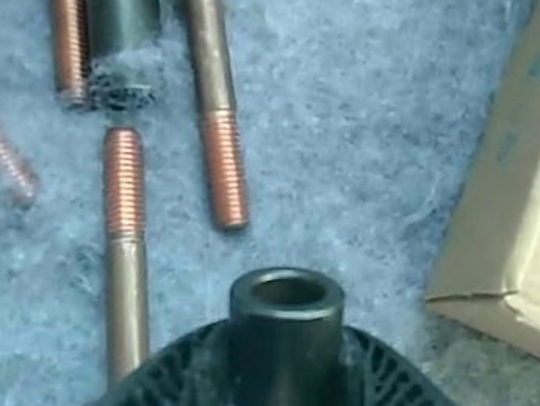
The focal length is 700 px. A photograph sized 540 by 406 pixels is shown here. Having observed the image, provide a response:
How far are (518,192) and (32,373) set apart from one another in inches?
4.68

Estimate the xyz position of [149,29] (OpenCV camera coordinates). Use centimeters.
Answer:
(-2.9, -4.2, 17.4)

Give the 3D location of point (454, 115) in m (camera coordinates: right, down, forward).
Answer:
(0.051, -0.024, 0.193)

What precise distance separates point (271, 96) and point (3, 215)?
2.88 inches

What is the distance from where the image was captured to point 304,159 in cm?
18.7

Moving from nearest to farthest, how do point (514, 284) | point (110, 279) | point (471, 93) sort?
1. point (514, 284)
2. point (110, 279)
3. point (471, 93)

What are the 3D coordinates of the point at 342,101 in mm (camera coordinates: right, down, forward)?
(20, -28, 191)

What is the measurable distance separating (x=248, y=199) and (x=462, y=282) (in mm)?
58

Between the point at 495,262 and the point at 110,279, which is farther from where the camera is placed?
the point at 110,279

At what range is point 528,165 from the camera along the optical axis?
0.14m

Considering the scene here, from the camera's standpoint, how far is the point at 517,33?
7.85 inches

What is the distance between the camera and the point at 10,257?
17.5cm

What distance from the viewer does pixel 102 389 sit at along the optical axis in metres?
0.17

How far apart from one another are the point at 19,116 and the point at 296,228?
7.5 centimetres

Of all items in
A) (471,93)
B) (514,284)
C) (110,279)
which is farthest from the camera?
(471,93)

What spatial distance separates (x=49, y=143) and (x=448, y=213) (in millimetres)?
105

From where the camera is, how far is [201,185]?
0.18 meters

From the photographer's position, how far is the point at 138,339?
0.17 m

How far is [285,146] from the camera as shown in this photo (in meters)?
0.19

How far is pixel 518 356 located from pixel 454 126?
6.4 centimetres

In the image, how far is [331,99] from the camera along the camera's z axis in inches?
7.50

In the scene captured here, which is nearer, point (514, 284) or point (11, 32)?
point (514, 284)

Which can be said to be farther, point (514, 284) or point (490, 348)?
point (490, 348)
